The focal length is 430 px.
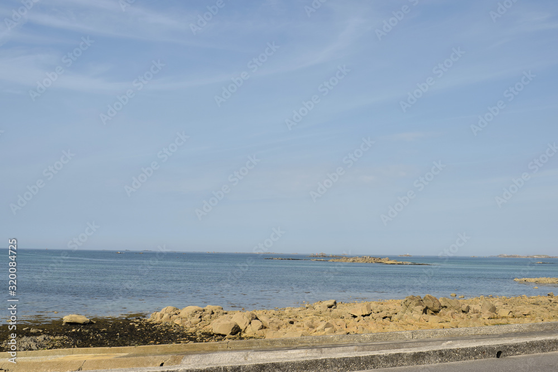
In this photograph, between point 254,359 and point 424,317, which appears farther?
point 424,317

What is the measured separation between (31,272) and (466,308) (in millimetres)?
60925

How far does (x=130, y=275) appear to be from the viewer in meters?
61.0

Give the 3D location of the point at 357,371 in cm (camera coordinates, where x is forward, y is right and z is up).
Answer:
(587, 108, -254)

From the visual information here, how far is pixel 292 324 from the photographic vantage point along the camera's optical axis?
1773 cm

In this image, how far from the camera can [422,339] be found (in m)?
9.38

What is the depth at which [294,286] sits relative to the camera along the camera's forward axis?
1779 inches

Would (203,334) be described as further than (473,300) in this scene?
No

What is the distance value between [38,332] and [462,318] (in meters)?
17.3

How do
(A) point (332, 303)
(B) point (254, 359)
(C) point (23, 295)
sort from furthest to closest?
1. (C) point (23, 295)
2. (A) point (332, 303)
3. (B) point (254, 359)

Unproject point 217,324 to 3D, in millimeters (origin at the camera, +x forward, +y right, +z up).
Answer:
(17156, -2473, -5551)

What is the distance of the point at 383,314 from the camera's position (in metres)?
18.4

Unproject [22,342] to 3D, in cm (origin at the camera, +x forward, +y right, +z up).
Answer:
(1483, -889, -544)

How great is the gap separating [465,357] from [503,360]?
591mm

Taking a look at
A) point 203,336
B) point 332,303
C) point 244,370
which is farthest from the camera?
point 332,303

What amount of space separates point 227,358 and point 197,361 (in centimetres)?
59

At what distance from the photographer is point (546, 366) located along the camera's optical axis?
20.2 ft

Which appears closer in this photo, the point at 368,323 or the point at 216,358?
the point at 216,358

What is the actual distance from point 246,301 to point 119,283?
803 inches

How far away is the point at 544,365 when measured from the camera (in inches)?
245

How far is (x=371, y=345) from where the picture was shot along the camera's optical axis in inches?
339

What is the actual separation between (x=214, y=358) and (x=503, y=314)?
16.6m

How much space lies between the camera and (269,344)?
1005 centimetres
